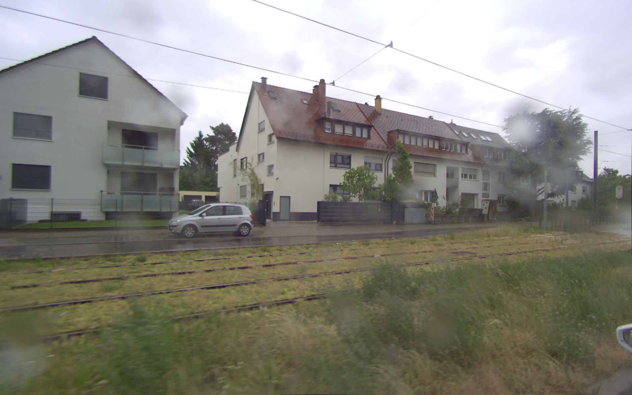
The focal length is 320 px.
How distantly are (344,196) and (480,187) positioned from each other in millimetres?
23175

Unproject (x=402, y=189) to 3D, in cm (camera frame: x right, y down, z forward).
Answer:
(723, -89, 2795)

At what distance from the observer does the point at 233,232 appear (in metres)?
15.7

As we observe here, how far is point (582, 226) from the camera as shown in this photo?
74.5 ft

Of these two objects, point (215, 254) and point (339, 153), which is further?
point (339, 153)

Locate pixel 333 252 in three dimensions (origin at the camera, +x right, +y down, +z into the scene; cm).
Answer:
(47, 158, 1006)

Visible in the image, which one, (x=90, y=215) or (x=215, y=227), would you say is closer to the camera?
(x=215, y=227)

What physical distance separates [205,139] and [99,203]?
51.9 metres

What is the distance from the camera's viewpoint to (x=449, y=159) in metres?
36.3

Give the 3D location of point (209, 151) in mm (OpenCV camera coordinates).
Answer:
(-22112, -9443, 65529)

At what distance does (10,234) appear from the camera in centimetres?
1302

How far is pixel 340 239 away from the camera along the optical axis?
1235cm

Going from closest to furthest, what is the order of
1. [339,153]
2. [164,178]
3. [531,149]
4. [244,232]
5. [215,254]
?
[215,254]
[244,232]
[164,178]
[339,153]
[531,149]

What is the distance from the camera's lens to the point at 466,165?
3810 cm

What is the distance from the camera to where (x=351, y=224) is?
21997 millimetres

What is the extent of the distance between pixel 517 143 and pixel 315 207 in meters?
27.1

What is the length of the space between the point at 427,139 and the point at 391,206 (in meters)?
13.6

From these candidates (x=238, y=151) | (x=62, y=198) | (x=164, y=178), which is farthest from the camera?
(x=238, y=151)

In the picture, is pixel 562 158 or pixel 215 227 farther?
pixel 562 158

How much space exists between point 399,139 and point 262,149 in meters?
14.3

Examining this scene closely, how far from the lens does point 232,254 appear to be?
923 centimetres

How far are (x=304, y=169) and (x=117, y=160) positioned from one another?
13.3m

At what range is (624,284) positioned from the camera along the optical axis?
557 cm
